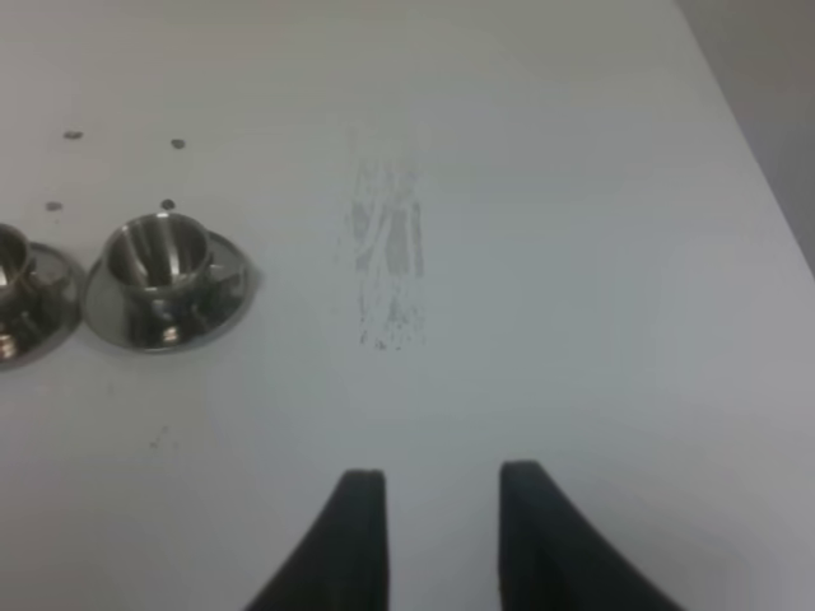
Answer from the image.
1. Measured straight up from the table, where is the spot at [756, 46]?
Its height is 3.5 centimetres.
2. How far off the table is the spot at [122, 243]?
It's 3.8 centimetres up.
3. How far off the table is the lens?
The camera is at 35.3 centimetres.
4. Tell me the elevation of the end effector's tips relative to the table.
The drop is 24.0 centimetres.
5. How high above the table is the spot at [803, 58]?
It's 6.1 centimetres up.
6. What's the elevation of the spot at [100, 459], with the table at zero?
Its height is 0.0 centimetres.
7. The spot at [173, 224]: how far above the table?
It's 3.9 centimetres up.
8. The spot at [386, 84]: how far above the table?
Its height is 0.0 centimetres.
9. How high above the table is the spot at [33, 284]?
Its height is 2.0 centimetres.
